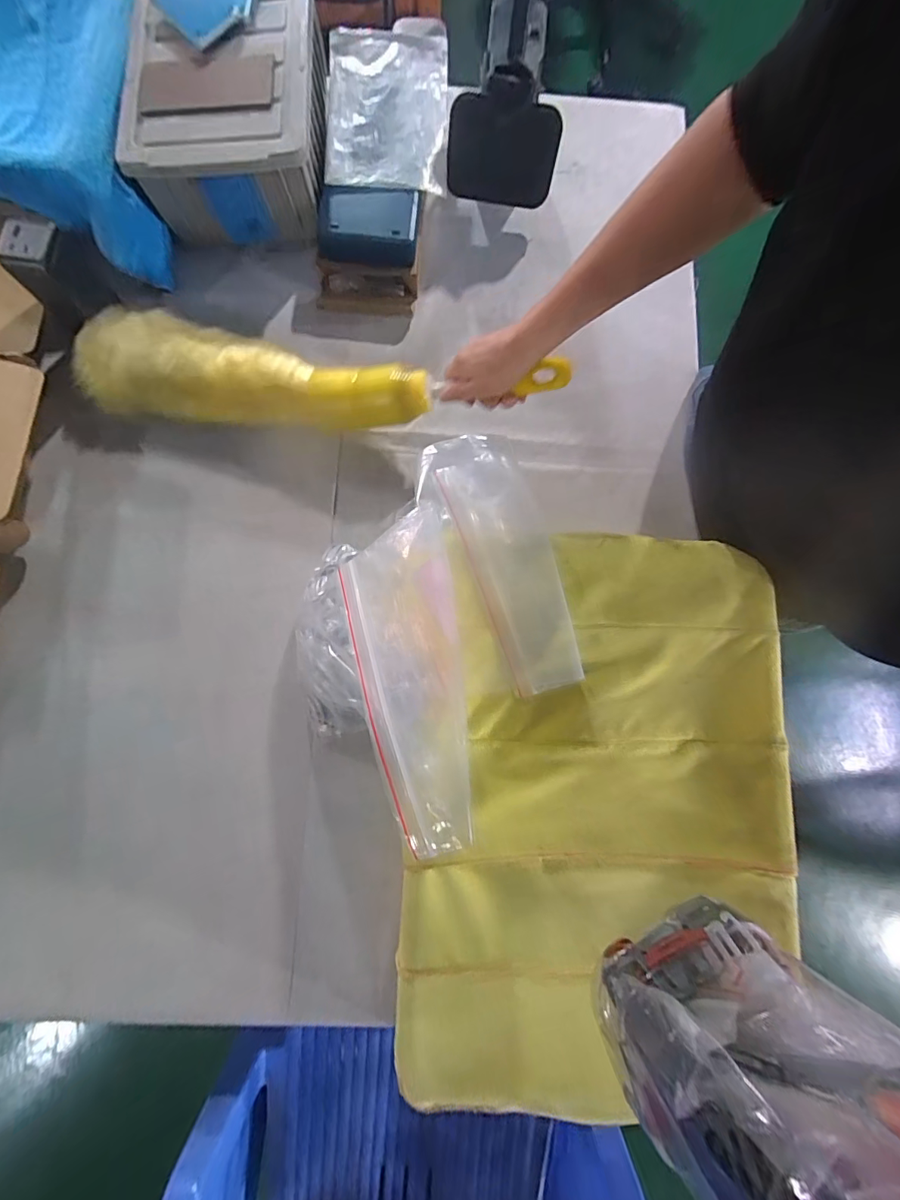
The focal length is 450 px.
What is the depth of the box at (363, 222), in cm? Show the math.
Opposite edges: (317, 227), (419, 227)
Physical size ≈ 12.5 cm
Apparent size = 419 - 317 = 102 px
Distance = focal length × physical size / apparent size = 450 × 12.5 / 102 = 55.1 cm
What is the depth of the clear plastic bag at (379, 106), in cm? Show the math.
Opposite edges: (403, 19), (403, 189)
Physical size ≈ 21.2 cm
Apparent size = 189 - 19 = 170 px
Distance = focal length × physical size / apparent size = 450 × 21.2 / 170 = 56.1 cm
